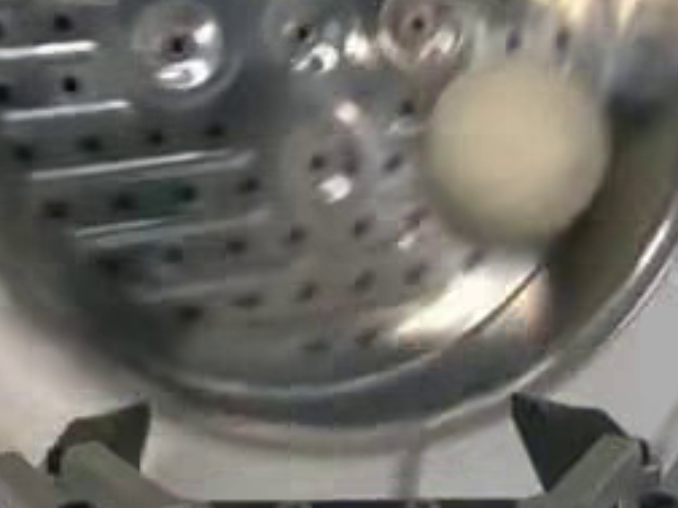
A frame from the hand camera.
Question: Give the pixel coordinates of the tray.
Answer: (240, 28)

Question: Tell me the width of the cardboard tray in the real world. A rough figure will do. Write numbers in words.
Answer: Not found

